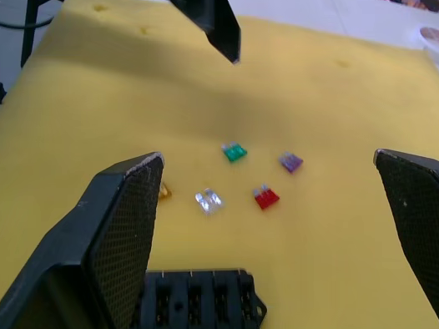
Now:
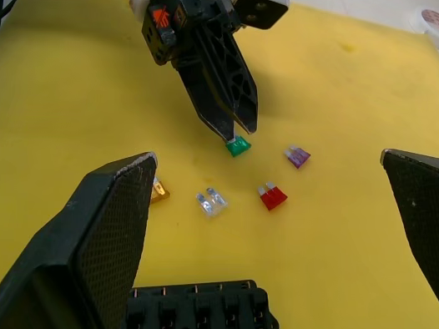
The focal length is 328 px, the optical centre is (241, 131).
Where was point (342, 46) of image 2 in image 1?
[339, 63]
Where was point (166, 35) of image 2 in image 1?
moved
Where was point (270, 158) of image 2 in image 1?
[265, 163]
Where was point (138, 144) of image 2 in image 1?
[144, 150]
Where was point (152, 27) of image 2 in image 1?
moved
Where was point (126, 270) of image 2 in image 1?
on the gripper
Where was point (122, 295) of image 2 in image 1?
on the gripper
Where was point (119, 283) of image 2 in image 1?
on the gripper
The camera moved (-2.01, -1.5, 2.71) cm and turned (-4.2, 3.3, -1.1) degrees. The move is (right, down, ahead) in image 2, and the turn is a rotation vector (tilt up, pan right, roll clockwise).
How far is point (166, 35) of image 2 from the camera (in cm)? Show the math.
Same point in image 1: it moved, so can't triangulate
Depth: about 20.7 cm
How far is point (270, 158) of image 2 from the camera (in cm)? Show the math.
Same point in image 1: (265, 163)
Lens distortion: small
Corrected for the turn = (265, 163) rotated by (4.2, -3.3, 1.1) degrees = (246, 139)
Parallax in x = 246 - 270 = -24 px
Pixels from centre = 246 - 241 = 5 px
Depth = (focal length * move right - pixels from centre * move ahead) / parallax = (328 * (-2.01) - 5 * 2.71) / (-24) = (-659.28 - 13.55) / (-24) = -672.83 / (-24) = 28.0 cm
